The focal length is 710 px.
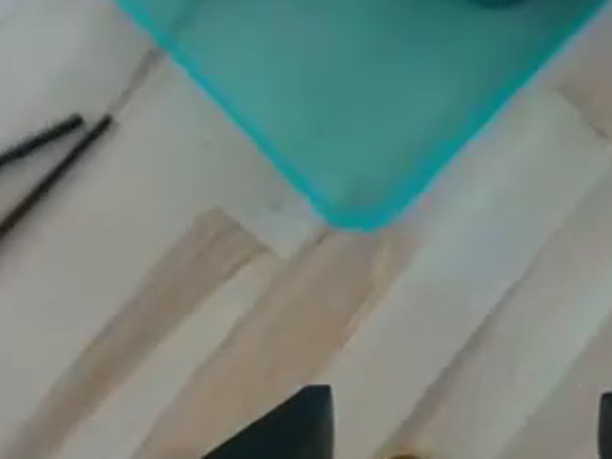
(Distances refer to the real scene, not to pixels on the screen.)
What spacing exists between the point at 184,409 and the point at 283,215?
0.321ft

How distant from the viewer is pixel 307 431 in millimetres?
88

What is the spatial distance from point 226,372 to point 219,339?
0.015 meters

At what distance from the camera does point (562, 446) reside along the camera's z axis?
0.318m

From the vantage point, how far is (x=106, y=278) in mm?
324

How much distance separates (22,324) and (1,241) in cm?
3.7

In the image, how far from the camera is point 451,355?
321 millimetres

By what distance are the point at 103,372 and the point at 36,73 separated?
132 mm

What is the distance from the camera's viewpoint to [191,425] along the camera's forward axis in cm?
32.2

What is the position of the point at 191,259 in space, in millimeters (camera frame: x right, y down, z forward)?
(-50, 14, 324)

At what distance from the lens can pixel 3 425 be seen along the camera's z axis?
32.3 centimetres

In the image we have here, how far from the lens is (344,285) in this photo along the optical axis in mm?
323

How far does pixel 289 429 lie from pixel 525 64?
0.277 meters

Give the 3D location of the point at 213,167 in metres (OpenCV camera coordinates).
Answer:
(-0.040, -0.027, 0.325)

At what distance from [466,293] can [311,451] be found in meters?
0.246

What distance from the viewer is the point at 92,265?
1.066 feet

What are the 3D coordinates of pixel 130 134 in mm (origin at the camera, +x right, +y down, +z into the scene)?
(-75, -40, 326)

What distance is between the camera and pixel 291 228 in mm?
324
